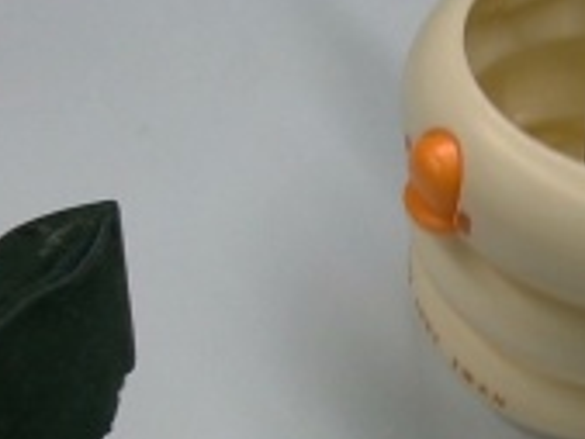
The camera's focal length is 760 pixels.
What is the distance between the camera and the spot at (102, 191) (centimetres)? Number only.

27.7

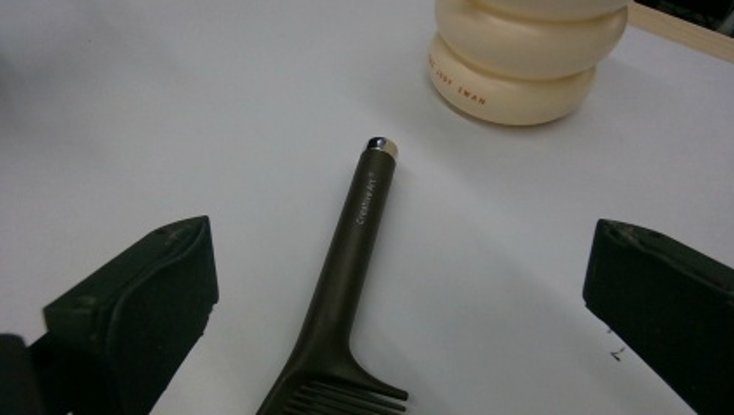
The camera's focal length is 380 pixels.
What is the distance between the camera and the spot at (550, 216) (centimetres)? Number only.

19.1

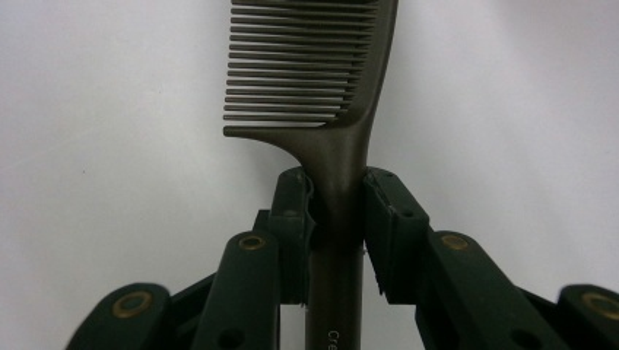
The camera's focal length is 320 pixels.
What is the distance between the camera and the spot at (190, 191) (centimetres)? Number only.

12.7

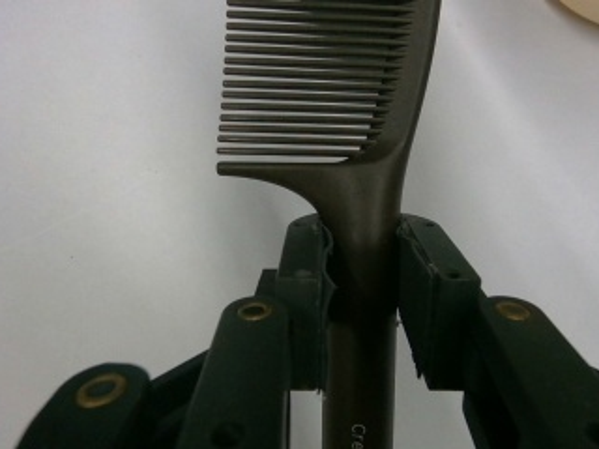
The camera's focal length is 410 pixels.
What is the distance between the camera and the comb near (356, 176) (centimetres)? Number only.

9.0

